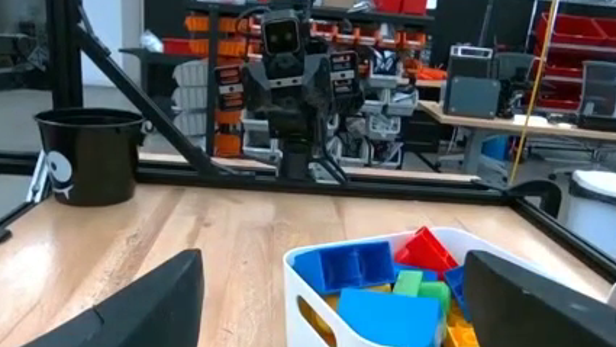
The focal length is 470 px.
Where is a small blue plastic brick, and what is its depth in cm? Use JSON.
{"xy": [394, 320], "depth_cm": 29.6}
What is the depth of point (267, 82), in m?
0.558
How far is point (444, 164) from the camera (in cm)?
388.4
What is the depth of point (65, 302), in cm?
42.5
